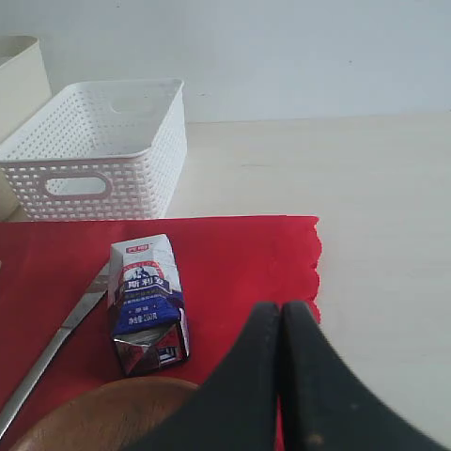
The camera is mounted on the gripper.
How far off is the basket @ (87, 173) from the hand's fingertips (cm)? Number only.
35.2
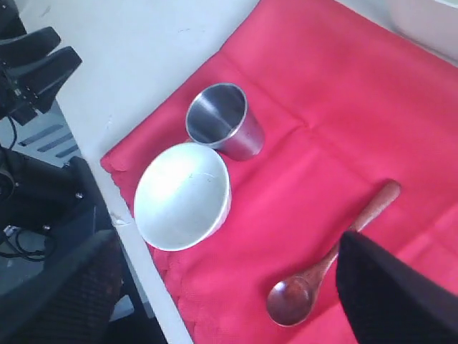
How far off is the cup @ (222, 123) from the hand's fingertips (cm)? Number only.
34.1
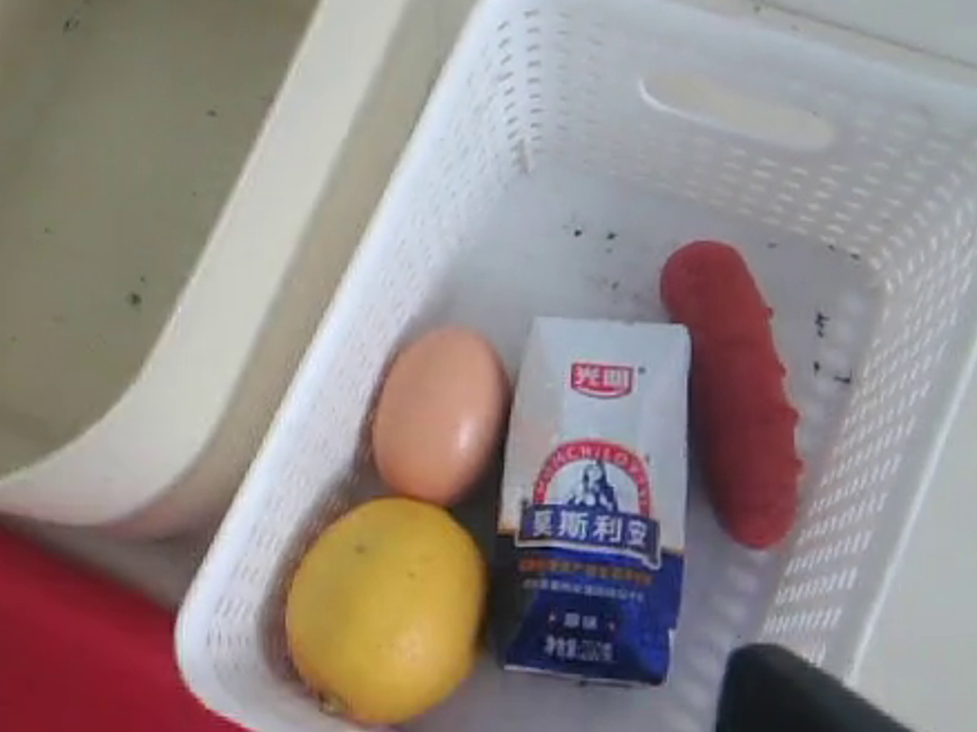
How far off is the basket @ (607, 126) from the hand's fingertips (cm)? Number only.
26.9
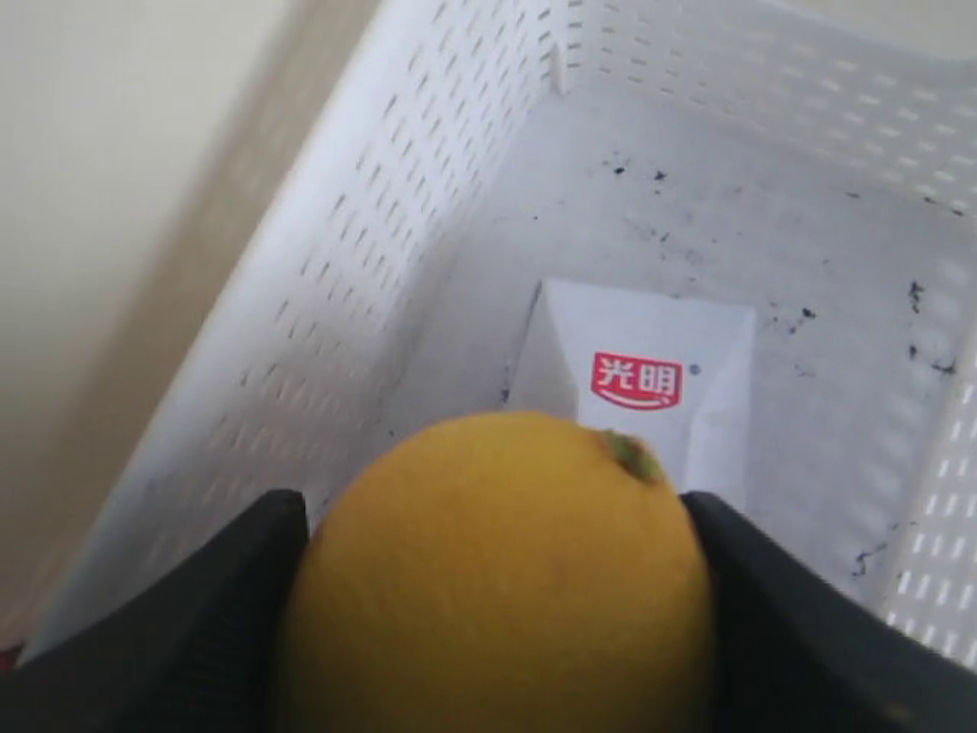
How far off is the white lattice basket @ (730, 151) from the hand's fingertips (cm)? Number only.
13.2
